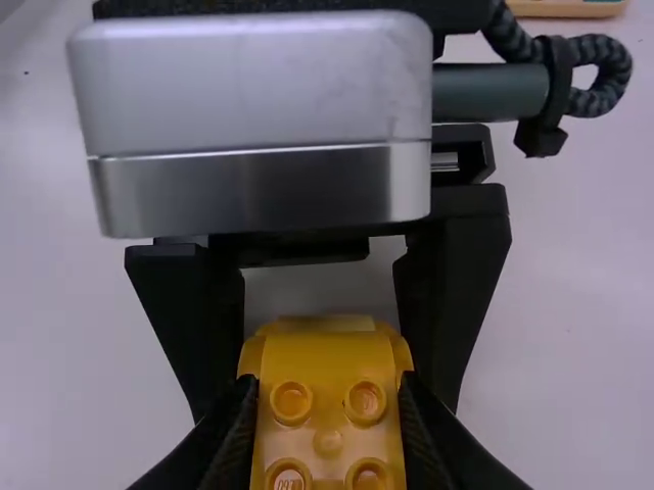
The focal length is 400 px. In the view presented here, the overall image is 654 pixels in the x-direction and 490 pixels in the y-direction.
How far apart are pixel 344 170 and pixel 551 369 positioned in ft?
0.441

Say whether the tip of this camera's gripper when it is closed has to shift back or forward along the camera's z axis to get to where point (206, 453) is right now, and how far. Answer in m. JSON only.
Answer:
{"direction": "back", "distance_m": 0.034}

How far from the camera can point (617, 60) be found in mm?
92

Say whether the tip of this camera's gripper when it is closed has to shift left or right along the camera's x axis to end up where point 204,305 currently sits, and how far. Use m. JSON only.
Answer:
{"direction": "left", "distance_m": 0.034}

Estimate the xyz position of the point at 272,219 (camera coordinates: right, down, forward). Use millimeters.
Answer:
(-10, -5, 72)

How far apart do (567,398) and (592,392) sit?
1.0 centimetres

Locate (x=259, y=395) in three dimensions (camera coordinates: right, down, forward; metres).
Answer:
(-0.015, 0.032, 0.088)

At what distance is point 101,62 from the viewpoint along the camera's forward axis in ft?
0.207

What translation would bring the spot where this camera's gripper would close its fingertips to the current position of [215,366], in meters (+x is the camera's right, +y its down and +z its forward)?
(-0.033, -0.002, 0.018)

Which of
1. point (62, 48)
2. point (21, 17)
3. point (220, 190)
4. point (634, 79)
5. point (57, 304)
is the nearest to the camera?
point (220, 190)

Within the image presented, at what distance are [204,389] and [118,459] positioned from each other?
5.5 centimetres

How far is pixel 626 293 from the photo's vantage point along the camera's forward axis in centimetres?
17.6

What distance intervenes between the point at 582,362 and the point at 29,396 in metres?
0.213

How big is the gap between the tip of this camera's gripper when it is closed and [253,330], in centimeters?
7.7

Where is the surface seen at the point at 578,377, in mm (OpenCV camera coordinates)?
(97, 49, 154)

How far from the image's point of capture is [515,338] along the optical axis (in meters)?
0.163

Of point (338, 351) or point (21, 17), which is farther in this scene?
point (21, 17)

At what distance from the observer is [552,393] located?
0.150m

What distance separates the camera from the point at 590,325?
167 millimetres

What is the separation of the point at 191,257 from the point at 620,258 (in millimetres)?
193

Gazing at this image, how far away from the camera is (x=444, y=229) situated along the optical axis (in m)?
0.105

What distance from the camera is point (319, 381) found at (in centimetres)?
8.9

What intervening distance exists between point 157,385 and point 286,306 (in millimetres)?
58

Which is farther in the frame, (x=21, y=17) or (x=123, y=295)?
(x=21, y=17)

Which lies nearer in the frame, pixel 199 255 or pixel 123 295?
pixel 199 255

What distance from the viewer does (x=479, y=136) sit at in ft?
0.367

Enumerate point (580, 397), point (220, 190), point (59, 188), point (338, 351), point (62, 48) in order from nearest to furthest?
point (220, 190) < point (338, 351) < point (580, 397) < point (59, 188) < point (62, 48)
